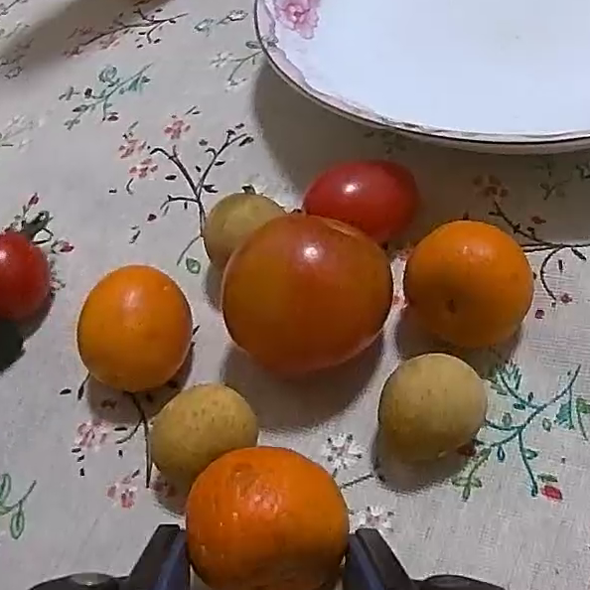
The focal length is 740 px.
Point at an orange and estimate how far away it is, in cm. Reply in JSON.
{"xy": [266, 524], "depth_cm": 13.3}
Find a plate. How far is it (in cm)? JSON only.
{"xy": [515, 13], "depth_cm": 24.0}
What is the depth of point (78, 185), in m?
0.27
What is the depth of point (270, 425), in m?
0.20
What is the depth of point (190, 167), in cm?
25.4
